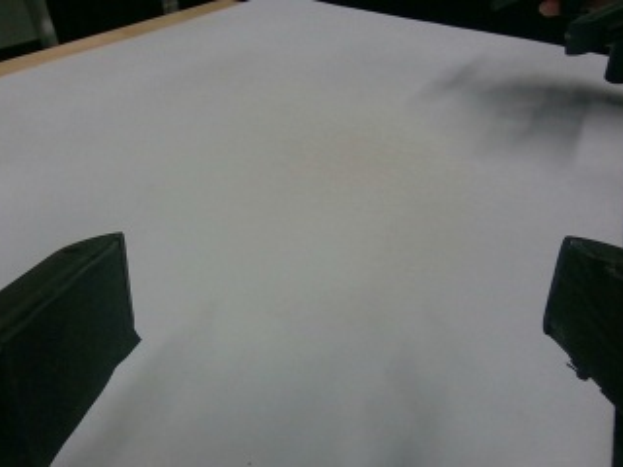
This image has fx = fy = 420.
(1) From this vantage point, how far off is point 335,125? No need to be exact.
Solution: Roughly 0.34 meters from the viewpoint.
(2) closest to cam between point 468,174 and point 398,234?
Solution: Point 398,234 is the nearer one.
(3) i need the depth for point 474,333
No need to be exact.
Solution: It's about 0.19 meters away.
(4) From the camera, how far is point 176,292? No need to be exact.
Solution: 0.20 meters or so.
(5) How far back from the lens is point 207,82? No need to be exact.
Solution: Its depth is about 0.39 meters.
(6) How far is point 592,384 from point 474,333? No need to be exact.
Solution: approx 0.05 meters
